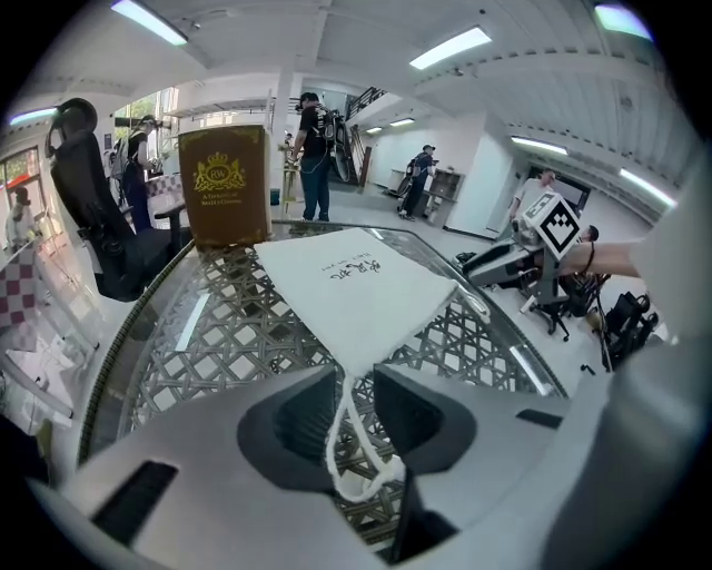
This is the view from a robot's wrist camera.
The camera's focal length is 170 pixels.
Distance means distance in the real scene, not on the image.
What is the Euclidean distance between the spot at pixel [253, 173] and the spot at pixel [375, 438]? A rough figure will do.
0.40 m.
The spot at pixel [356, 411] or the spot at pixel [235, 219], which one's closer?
The spot at pixel [356, 411].
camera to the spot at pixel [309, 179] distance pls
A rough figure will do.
1.85 m.
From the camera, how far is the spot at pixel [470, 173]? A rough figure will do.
2.75 m.
